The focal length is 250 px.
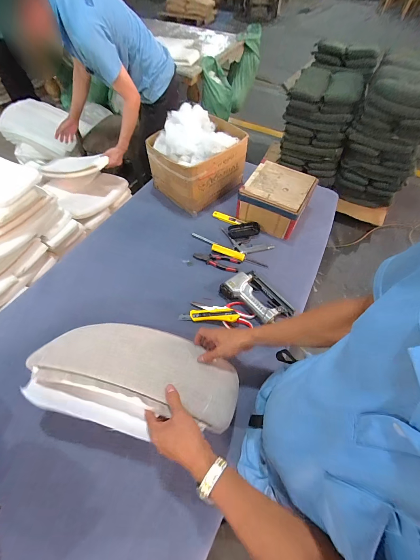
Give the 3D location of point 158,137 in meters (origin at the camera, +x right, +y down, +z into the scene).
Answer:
(-0.180, -0.502, 0.879)

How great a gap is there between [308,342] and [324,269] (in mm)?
1408

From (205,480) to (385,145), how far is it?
1.97 m

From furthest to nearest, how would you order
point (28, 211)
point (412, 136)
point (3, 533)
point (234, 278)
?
point (412, 136), point (28, 211), point (234, 278), point (3, 533)

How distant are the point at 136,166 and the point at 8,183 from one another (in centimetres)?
114.0

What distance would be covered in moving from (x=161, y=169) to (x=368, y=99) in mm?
1421

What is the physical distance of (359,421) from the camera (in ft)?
0.79

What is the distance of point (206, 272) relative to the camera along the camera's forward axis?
0.81 metres

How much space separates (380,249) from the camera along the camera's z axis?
6.367 ft

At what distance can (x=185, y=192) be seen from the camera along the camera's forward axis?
0.90 m

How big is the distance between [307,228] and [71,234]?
1.23m

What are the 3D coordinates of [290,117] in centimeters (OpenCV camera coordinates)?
(55.6, -112.1, 172.9)

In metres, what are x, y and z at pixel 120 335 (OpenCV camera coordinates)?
(-0.216, 0.135, 0.606)

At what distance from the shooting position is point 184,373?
0.52 meters

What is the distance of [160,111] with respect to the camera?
1.50m

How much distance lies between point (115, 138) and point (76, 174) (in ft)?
2.57

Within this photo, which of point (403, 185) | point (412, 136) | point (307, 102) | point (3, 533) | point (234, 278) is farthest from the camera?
point (403, 185)

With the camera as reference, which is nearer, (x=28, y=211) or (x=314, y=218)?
(x=314, y=218)

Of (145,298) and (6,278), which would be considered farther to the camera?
(6,278)

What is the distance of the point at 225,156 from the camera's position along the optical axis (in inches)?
33.84

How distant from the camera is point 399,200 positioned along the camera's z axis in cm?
188.9

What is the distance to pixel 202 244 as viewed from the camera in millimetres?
873
